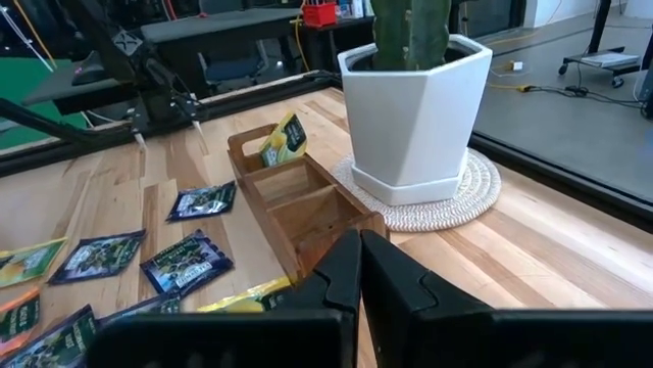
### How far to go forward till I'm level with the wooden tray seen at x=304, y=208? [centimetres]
Close to 18.2 centimetres.

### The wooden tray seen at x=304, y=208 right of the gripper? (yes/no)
no

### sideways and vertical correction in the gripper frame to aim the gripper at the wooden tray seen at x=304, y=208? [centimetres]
It's 3.8 centimetres to the left and 7.0 centimetres down in the gripper's frame.

